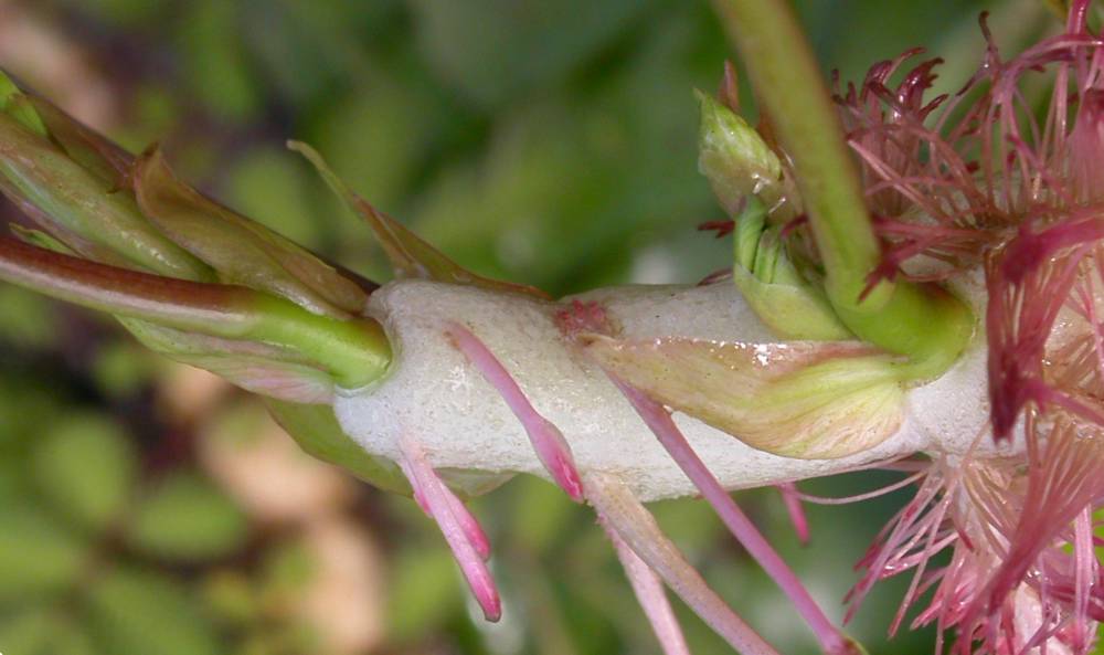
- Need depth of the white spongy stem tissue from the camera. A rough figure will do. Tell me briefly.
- The camera is separated from the white spongy stem tissue by 16cm.
